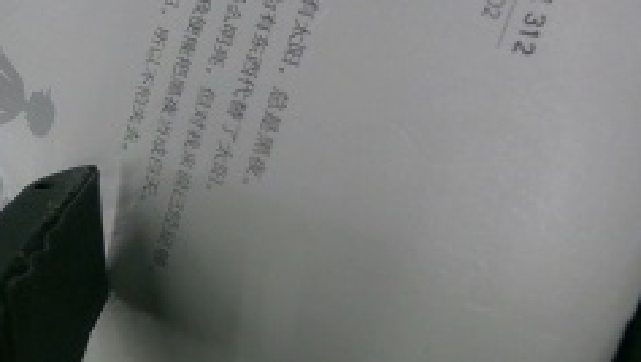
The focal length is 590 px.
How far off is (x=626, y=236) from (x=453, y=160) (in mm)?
19

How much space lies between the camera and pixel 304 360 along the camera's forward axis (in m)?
0.08

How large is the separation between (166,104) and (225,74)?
0.01 meters

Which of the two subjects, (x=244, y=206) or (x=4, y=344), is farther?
(x=244, y=206)

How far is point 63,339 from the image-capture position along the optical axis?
0.07 m

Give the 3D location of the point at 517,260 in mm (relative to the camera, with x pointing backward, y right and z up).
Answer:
(-68, 21, -9)

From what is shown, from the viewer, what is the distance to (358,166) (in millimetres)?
75

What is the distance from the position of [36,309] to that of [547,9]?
68mm

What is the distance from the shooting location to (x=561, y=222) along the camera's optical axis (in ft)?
0.22

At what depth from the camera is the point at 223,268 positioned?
0.269ft

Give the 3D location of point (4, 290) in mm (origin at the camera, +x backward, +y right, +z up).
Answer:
(-59, -34, -12)

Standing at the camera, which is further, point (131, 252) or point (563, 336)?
point (131, 252)

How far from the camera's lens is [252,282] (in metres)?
0.08

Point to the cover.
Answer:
(377, 85)

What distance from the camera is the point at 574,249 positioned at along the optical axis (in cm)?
6.6

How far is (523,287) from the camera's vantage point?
67 mm

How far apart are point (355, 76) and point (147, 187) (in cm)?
3.6
